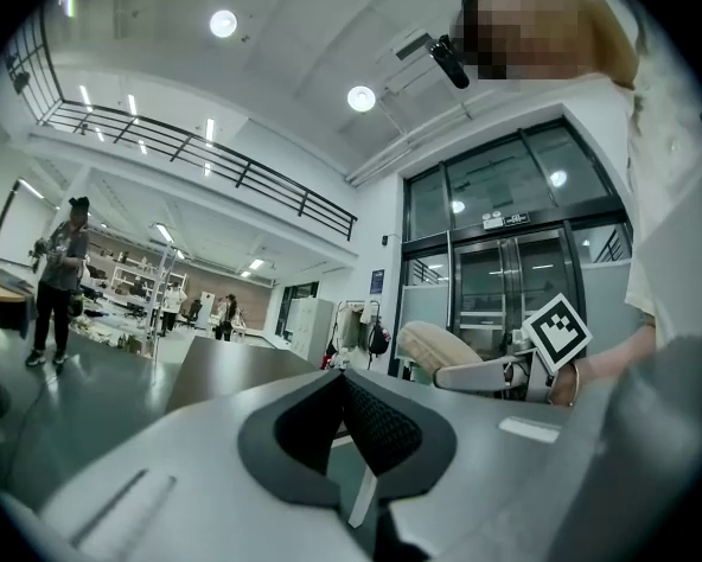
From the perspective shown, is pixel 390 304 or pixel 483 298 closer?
pixel 483 298

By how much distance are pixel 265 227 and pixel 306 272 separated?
3.116m

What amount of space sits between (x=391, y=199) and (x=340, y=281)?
7.111 feet

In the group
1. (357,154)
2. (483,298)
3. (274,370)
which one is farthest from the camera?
(357,154)

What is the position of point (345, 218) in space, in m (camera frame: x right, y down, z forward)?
(-0.124, -1.526, 4.238)

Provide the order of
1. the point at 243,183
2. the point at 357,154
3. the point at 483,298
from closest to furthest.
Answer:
the point at 483,298
the point at 243,183
the point at 357,154

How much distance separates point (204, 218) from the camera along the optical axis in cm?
291.7

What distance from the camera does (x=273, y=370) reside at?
0.908m

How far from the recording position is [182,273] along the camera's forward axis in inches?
214.63

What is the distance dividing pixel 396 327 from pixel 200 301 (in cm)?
747.6

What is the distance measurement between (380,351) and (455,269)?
1703 millimetres

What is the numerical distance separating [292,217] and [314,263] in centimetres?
203.9

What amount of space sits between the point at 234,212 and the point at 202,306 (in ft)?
19.247

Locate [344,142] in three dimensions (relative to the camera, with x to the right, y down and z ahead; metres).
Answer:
(-0.134, -3.518, 3.896)

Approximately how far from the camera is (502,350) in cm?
176.6

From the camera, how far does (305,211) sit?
3605 millimetres

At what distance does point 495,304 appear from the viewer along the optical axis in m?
2.013

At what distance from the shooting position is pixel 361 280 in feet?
11.990

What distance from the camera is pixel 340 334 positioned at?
284.3 centimetres

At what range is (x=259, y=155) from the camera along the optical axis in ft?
9.771

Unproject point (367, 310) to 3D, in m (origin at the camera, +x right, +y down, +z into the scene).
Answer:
(0.262, 0.473, 2.877)

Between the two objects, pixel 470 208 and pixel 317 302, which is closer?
pixel 470 208
